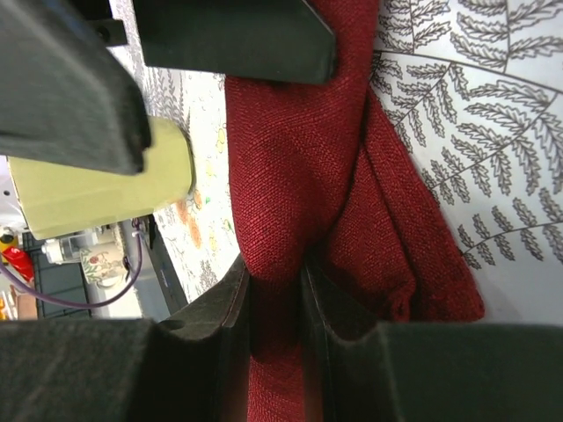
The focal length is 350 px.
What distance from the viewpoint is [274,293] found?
0.382 ft

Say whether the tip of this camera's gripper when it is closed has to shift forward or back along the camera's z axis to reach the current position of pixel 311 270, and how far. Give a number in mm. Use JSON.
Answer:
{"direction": "back", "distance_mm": 33}

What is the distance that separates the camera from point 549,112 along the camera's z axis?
0.068 m

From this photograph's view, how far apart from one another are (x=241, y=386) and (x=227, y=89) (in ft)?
0.306

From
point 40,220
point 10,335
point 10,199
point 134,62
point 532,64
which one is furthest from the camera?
point 10,199

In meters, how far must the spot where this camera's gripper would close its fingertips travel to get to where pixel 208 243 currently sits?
0.139

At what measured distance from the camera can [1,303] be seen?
2369mm

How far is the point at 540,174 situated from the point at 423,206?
0.093 ft

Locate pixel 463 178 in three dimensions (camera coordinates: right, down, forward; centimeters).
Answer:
(4.5, -0.9, 8.6)

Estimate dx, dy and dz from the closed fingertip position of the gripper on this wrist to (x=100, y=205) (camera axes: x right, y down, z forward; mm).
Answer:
(-122, -26, 85)

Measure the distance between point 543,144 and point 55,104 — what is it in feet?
0.283

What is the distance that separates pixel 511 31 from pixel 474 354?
0.231 feet

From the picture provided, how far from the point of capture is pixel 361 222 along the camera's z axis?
0.111m

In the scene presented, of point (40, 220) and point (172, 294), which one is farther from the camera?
point (172, 294)

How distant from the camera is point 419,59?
0.293ft

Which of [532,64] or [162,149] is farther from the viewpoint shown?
[162,149]

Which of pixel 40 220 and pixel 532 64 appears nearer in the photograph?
pixel 532 64

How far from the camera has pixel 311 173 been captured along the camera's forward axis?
108mm

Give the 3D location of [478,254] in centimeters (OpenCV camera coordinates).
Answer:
(4.9, 1.0, 8.6)

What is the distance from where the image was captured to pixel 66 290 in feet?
8.680

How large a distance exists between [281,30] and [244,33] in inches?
0.49

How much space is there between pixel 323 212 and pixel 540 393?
85 mm

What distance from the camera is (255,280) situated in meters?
0.115

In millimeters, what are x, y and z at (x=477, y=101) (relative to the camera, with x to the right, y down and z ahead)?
(45, -26, 79)

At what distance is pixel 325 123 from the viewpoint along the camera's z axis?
101 mm

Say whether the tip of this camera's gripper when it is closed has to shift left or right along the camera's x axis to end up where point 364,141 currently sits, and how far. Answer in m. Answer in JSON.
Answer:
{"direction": "right", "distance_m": 0.027}

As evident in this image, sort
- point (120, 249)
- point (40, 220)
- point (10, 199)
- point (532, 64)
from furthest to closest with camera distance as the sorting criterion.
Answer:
point (120, 249)
point (10, 199)
point (40, 220)
point (532, 64)
